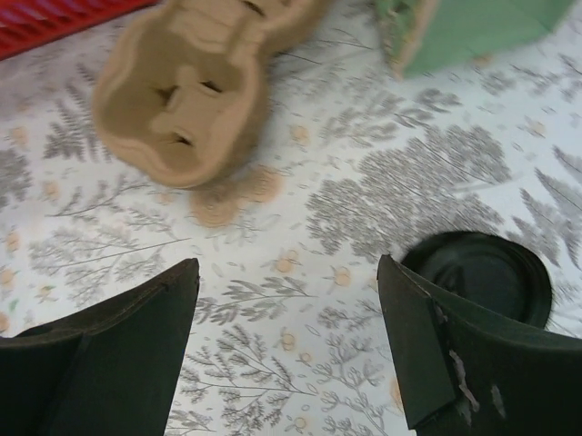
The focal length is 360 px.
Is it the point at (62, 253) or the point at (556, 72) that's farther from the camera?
The point at (62, 253), I'd say.
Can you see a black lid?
yes
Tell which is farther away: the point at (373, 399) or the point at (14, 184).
The point at (14, 184) is deeper.
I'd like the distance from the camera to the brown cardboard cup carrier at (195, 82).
26.5 centimeters or so.
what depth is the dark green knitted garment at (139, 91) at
I don't see any dark green knitted garment in this image.
